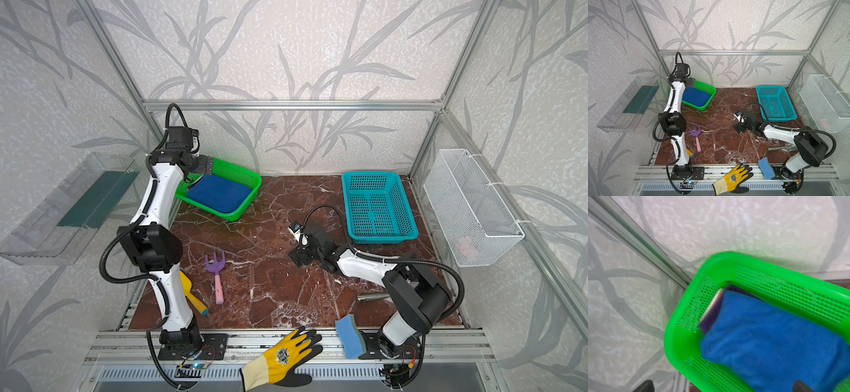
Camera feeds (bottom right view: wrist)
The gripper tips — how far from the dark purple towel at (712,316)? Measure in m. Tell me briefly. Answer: Straight-line range from the fingertips to the dark purple towel at (712,316): 0.262 metres.
